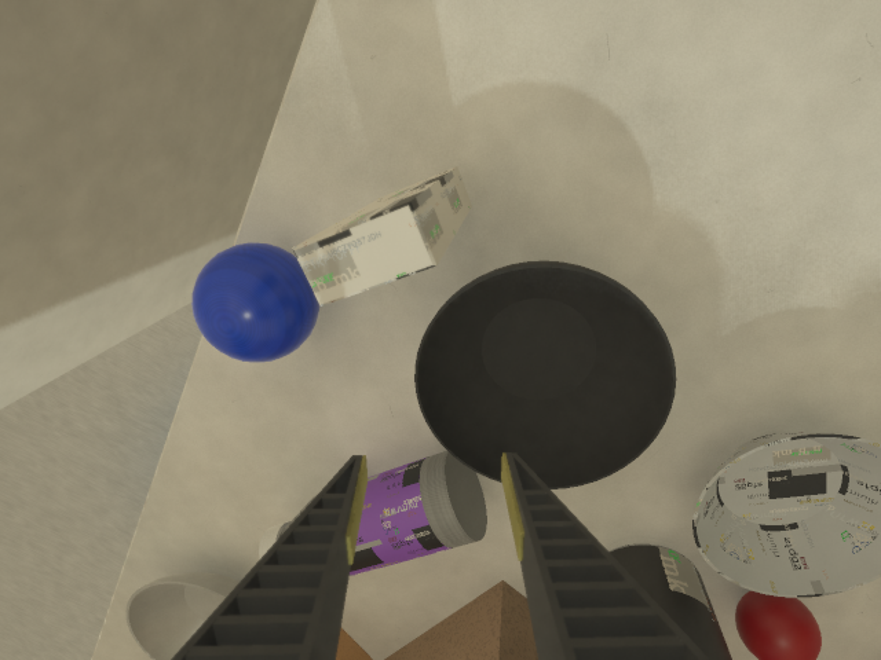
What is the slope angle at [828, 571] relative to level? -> 57°
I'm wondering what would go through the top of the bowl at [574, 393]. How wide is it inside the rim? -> 10.9 centimetres
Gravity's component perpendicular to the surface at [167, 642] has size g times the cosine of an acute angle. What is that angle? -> 52°
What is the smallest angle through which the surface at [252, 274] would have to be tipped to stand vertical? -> 38°
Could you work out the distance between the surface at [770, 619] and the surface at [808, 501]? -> 6.7 centimetres
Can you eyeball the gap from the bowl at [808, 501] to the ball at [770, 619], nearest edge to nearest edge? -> 1.8 centimetres
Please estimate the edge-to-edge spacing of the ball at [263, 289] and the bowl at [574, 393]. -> 5.3 centimetres
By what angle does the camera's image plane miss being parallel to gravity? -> 65°
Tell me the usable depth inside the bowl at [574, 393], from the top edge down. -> 3.7 centimetres
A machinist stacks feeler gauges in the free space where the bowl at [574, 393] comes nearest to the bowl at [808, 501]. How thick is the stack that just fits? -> 4.0 centimetres
